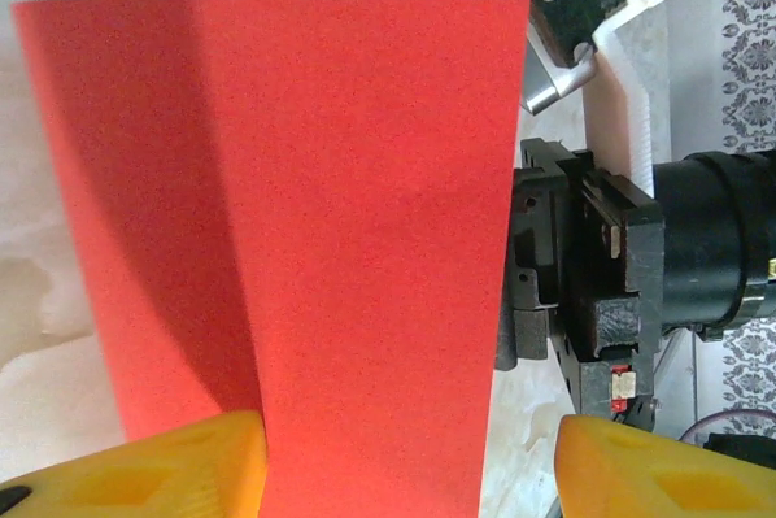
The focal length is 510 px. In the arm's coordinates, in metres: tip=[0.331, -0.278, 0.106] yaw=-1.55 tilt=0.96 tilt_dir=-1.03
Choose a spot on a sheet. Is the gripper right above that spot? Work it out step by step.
Sheet: at (286, 196)
Where the gripper would land: (396, 433)
Gap right in the image ≈ -0.022 m
Gap up in the image ≈ 0.042 m
Image right, in the arm's axes = (cos(yaw), sin(yaw)) = (cos(-1.55), sin(-1.55)) = (0.021, -1.000)
Image up, in the arm's axes = (-sin(yaw), cos(yaw)) = (1.000, 0.021)
Move = gap right × image right + gap up × image up = -0.022 × (0.021, -1.000) + 0.042 × (1.000, 0.021) = (0.042, 0.023) m
New position = tip + move = (0.331, -0.278) + (0.042, 0.023) = (0.373, -0.255) m
Distance to move = √(0.042² + 0.023²) = 0.048 m
Lined up (within 0.02 m)? 0.048 ≥ 0.02, so no
